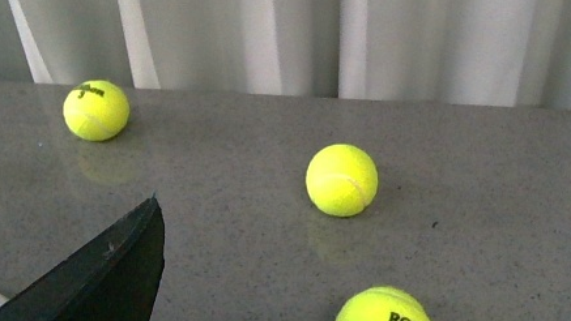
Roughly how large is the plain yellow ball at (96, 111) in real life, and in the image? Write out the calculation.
Physical size ≈ 6.7 cm
Endpoints: (96, 80), (96, 140)
Size in the image = 140 - 80 = 60 px
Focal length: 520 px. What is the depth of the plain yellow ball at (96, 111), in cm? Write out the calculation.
Depth = focal length × physical size / size in the image = 520 × 6.7 / 60 = 58.1 cm
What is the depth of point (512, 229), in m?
0.484
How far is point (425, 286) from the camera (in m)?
0.426
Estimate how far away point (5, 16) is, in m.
0.690
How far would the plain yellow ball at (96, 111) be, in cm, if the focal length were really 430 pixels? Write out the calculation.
Depth = focal length × physical size / size in the image = 430 × 6.7 / 60 = 48.0 cm
